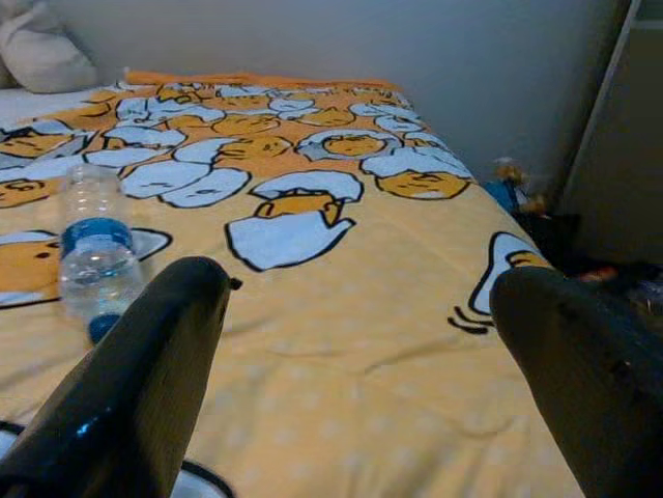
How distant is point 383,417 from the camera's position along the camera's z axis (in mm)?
266

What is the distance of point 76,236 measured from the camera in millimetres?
350

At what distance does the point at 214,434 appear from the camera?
25.7 centimetres

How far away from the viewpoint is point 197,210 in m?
0.491

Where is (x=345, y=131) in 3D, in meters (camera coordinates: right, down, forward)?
(0.023, -0.218, 0.809)

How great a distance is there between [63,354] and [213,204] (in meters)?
0.247

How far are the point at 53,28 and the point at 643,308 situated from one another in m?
1.629

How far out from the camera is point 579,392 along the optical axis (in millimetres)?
73

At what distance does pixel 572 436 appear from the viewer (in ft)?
0.250

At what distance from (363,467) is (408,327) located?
0.375ft

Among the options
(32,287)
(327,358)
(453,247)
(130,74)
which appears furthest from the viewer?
(130,74)

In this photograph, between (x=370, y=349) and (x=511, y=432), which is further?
(x=370, y=349)

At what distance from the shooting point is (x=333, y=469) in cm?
24.3

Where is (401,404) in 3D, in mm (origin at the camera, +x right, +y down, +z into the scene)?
(44, 105, 274)

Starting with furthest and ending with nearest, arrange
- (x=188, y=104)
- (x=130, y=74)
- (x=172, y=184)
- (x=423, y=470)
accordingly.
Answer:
(x=130, y=74)
(x=188, y=104)
(x=172, y=184)
(x=423, y=470)

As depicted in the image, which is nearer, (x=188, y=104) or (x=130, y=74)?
(x=188, y=104)

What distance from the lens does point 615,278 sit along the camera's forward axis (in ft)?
3.111

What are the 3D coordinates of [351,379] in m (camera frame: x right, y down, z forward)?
(0.012, 0.093, 0.287)

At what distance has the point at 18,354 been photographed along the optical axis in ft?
0.980

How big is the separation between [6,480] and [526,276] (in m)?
0.092

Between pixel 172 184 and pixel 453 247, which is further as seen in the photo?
pixel 172 184

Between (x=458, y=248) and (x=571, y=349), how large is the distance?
36.6 centimetres

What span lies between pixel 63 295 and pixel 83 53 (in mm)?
1201
